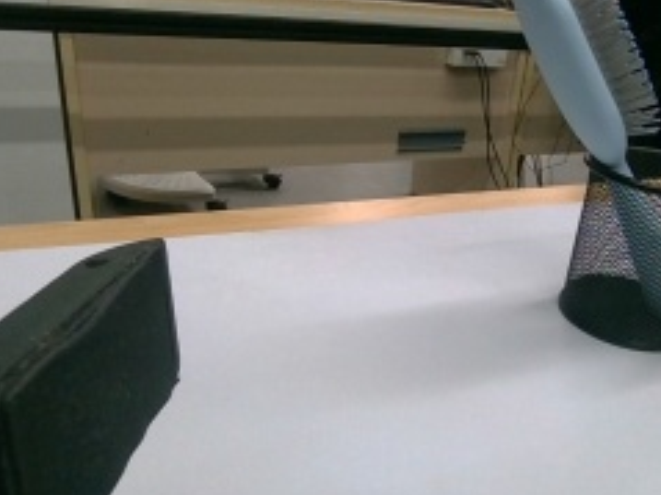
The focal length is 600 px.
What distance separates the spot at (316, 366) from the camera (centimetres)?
It's about 30.9 cm away.
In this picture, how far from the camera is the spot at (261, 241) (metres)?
Depth: 0.441 m.
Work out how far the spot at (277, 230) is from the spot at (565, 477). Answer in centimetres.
Looks like 27.6 cm.
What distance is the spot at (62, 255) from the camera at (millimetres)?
Looks like 408 mm.
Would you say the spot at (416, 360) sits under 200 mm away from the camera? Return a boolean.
false
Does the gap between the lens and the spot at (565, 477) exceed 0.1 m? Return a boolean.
true
